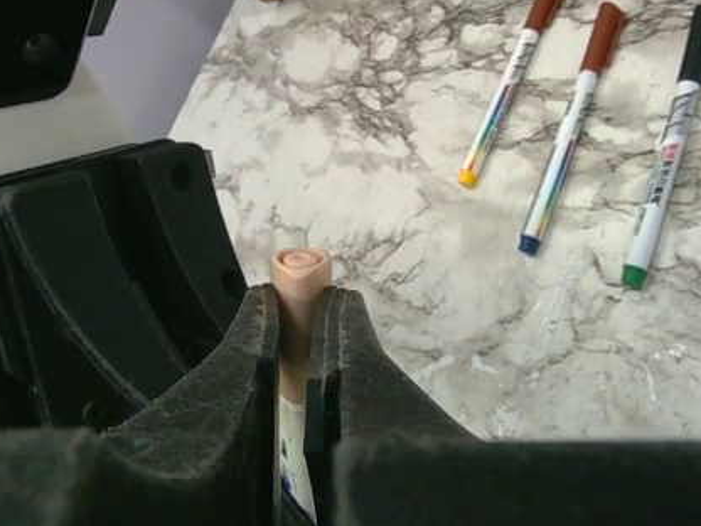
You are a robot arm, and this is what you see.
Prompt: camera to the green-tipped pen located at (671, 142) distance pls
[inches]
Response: 13.0

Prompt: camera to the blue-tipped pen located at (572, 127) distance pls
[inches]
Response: 14.7

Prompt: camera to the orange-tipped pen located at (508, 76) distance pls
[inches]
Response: 16.5

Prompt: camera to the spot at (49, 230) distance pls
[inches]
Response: 6.6

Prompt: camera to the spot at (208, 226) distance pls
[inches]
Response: 7.7

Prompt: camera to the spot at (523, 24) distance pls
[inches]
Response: 17.3

